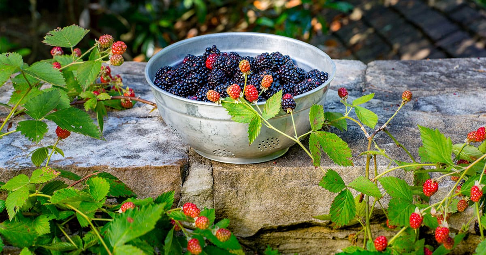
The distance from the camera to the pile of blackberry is 100.9 centimeters.
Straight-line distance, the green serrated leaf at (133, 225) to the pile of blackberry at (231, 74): 28.6 centimeters.
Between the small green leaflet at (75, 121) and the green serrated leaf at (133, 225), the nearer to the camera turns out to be the green serrated leaf.
